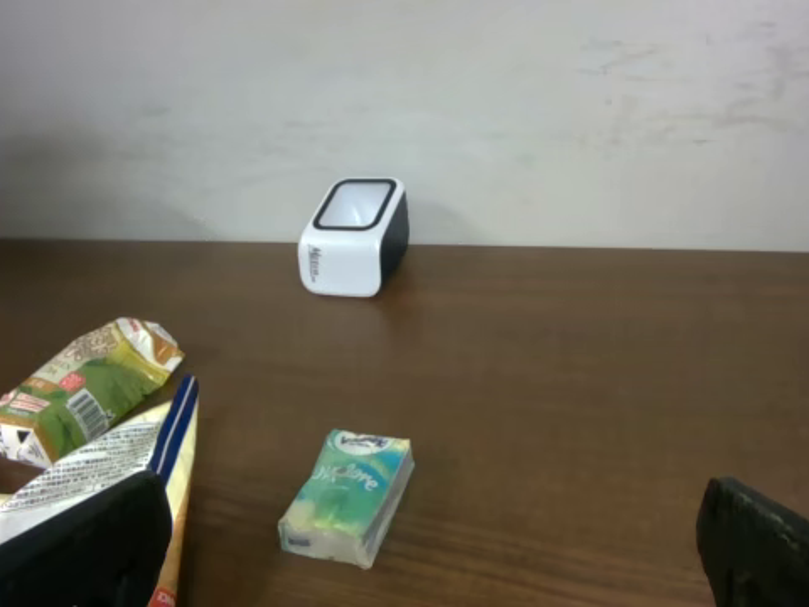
| axial distance tip to the green pack at (x=346, y=494) | 14.8 centimeters |
| L/R offset to the green pack at (x=346, y=494) | left by 4.6 centimeters |
